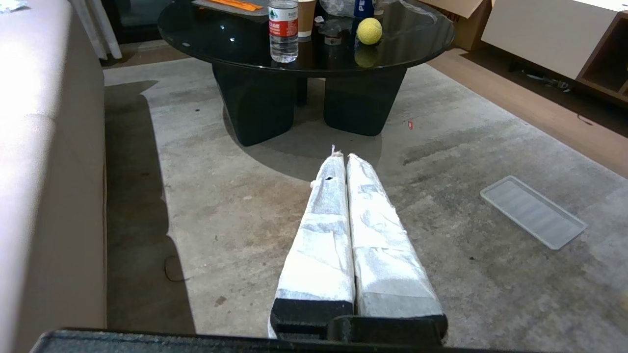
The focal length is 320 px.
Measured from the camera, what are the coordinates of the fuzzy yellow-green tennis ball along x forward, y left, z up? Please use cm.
[81.3, -14.4, 39.9]
